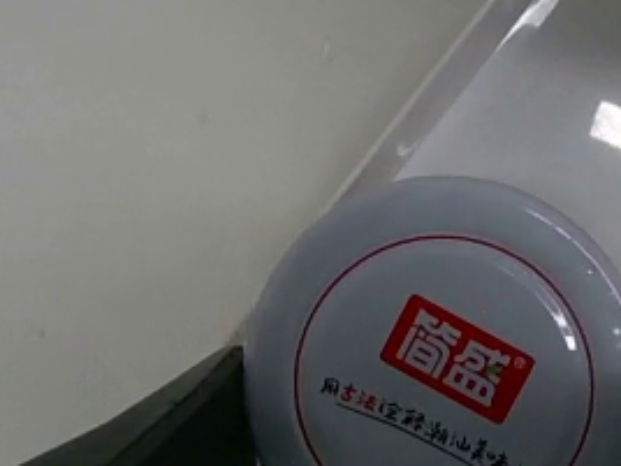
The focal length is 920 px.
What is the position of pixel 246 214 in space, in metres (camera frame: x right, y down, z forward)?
(-0.016, -0.005, 0.252)

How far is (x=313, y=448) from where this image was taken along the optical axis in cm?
13.7

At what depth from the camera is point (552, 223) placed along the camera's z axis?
128 millimetres

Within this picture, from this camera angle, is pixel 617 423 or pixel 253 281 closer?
pixel 617 423

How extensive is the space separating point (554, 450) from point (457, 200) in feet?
0.127

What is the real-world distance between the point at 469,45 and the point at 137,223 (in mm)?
101

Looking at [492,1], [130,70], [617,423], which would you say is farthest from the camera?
[130,70]

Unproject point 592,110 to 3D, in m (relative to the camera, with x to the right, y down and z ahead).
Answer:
(0.072, -0.032, 0.227)

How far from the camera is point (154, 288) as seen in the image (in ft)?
0.847

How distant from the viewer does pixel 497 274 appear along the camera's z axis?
0.422 ft

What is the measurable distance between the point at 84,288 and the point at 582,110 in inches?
5.59

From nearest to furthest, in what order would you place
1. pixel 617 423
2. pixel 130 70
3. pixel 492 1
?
pixel 617 423, pixel 492 1, pixel 130 70

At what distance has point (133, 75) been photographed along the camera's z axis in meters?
0.261

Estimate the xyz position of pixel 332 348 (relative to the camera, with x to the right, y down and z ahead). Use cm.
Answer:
(0.3, 1.7, 13.5)

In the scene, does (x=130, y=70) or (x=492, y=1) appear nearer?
(x=492, y=1)

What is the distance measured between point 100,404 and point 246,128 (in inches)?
3.33

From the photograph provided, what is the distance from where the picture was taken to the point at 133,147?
26.0 cm

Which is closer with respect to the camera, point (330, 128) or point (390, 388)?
point (390, 388)

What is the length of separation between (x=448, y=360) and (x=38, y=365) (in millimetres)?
165

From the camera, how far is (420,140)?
239 millimetres

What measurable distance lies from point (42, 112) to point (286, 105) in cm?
6.8

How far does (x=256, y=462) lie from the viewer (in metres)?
0.146

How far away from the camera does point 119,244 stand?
0.856ft
